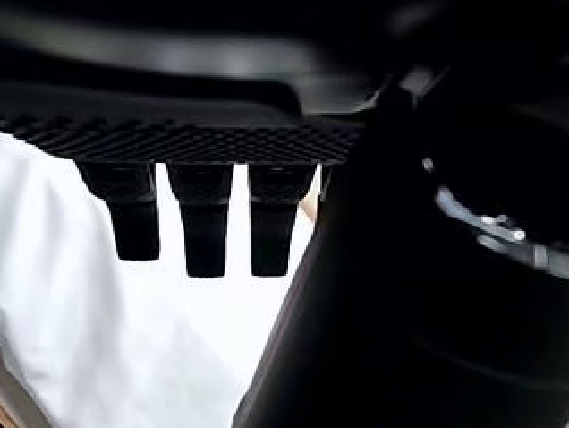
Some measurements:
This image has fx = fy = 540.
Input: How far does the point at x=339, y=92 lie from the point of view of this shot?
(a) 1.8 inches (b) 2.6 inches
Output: b
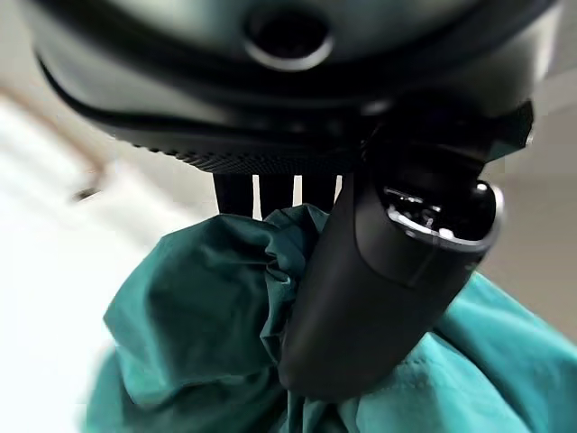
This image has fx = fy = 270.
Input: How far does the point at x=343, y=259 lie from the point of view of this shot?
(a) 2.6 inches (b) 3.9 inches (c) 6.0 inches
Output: a
